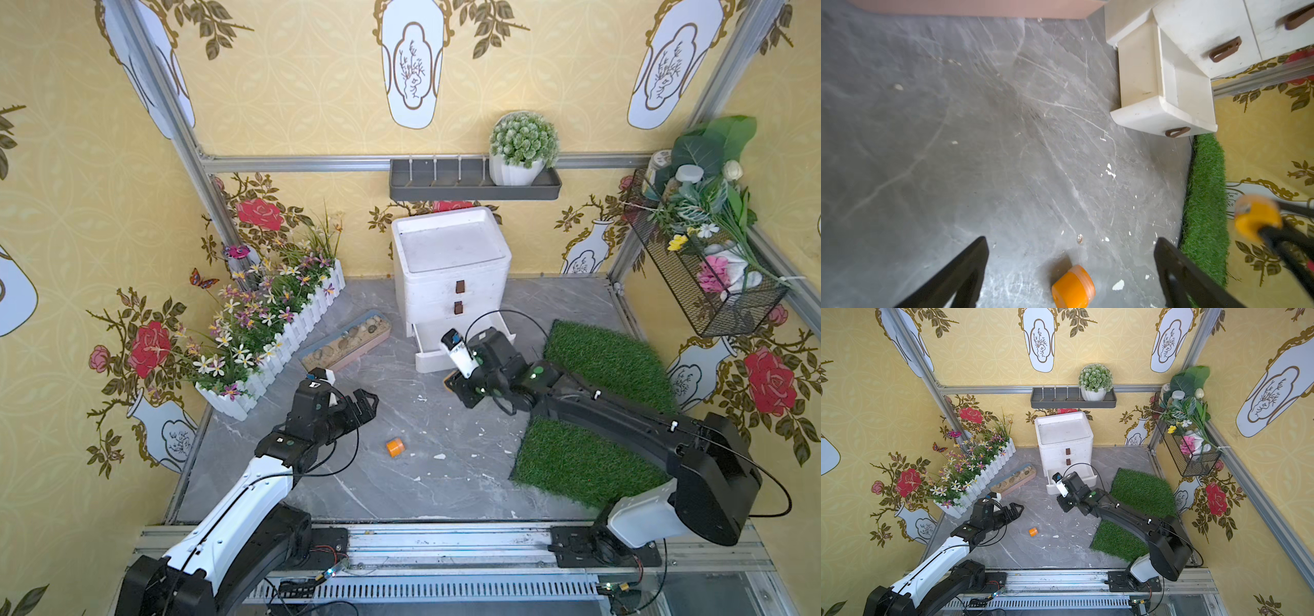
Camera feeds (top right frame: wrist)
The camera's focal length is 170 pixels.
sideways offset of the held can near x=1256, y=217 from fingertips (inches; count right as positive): 7.7
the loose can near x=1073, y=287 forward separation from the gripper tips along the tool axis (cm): 3.1
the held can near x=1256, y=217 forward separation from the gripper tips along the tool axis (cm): 6.8
